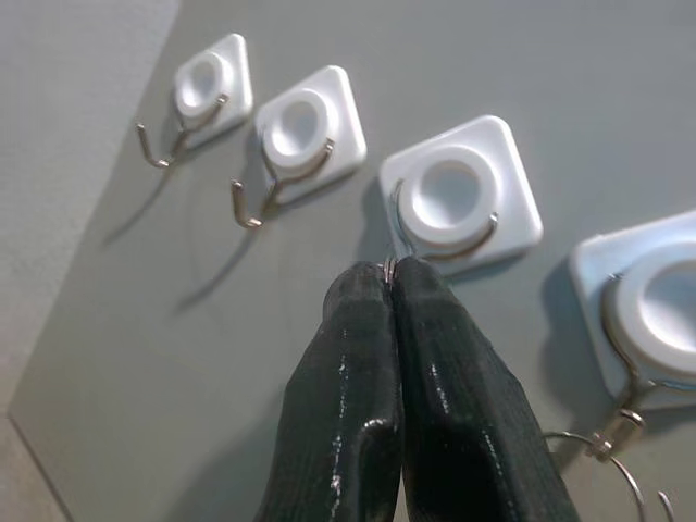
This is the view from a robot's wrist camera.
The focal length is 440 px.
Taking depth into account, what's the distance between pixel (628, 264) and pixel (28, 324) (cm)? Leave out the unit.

28.6

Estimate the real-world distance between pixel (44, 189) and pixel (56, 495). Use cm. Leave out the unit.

16.2

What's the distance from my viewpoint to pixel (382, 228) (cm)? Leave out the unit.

14.5

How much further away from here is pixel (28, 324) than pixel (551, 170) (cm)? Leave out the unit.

12.6

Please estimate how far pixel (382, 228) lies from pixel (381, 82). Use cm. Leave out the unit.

5.2

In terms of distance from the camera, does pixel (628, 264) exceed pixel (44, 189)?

Nope

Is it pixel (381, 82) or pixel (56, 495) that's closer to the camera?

pixel (381, 82)

